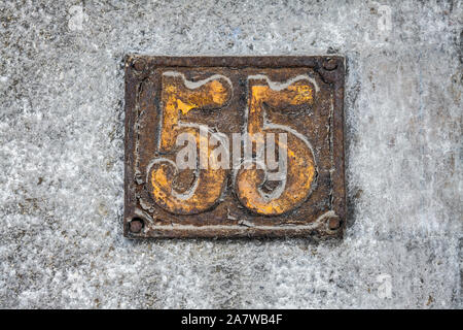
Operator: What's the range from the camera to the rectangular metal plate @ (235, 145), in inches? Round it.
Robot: 15
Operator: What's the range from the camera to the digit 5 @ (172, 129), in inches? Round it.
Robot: 15
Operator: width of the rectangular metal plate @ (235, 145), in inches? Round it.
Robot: 5
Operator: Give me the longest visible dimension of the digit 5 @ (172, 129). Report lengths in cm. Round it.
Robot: 7
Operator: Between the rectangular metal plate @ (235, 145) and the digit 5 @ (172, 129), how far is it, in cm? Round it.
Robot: 4
